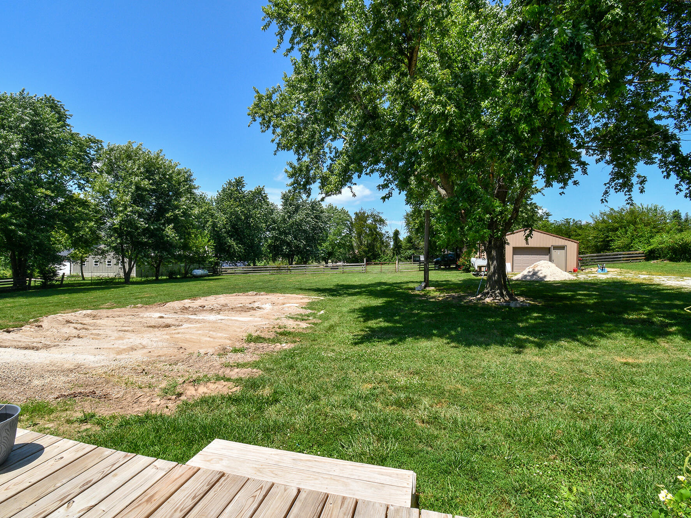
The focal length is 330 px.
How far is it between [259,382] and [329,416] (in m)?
1.39

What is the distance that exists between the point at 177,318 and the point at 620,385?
917 centimetres

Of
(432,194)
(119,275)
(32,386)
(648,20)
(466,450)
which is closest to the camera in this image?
(466,450)

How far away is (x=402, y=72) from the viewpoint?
35.6 feet

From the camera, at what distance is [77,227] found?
19930 millimetres

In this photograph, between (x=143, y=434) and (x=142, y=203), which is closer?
(x=143, y=434)

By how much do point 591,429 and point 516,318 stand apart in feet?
18.4

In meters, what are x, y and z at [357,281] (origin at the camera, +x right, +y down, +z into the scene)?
(0.69, 1.42, 20.39)

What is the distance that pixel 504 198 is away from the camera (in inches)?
423

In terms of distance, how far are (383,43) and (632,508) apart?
34.7 ft

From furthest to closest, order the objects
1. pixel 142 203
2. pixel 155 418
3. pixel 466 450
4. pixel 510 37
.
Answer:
pixel 142 203 → pixel 510 37 → pixel 155 418 → pixel 466 450

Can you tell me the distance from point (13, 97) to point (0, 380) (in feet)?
77.0

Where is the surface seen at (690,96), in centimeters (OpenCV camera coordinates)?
(834, -392, 823)

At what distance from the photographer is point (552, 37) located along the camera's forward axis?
589cm

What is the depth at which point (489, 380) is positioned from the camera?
451 centimetres

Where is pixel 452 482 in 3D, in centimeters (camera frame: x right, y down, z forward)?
(80, 169, 251)

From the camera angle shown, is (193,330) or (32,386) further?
(193,330)

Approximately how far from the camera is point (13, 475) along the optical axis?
1.92 m

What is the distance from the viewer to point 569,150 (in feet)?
24.6

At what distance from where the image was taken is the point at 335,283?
19.5m

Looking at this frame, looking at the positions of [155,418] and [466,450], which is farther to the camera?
[155,418]

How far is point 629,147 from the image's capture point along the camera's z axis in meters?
9.49

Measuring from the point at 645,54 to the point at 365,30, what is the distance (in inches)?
272
